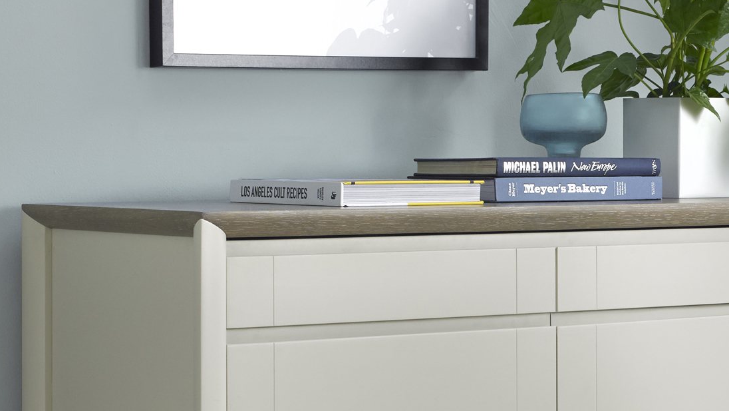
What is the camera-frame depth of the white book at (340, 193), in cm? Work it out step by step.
Opposite edges: (229, 192), (481, 192)
Actual span parallel to the image plane ≈ 29.5 cm
Span in pixels = 481 - 229 = 252 px
Focal length ≈ 1760 px
Depth = focal length × actual span / span in pixels = 1760 × 29.5 / 252 = 206.0 cm
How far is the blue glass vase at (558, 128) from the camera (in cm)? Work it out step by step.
Opposite edges: (519, 124), (606, 124)
Actual span parallel to the image plane ≈ 12.0 cm
Span in pixels = 606 - 519 = 87 px
Depth = focal length × actual span / span in pixels = 1760 × 12.0 / 87 = 242.8 cm
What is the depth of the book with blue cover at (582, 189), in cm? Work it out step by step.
Opposite edges: (481, 190), (662, 188)
Actual span parallel to the image plane ≈ 23.2 cm
Span in pixels = √((662 - 481)² + (190 - 188)²) = 181 px
Depth = focal length × actual span / span in pixels = 1760 × 23.2 / 181 = 225.6 cm
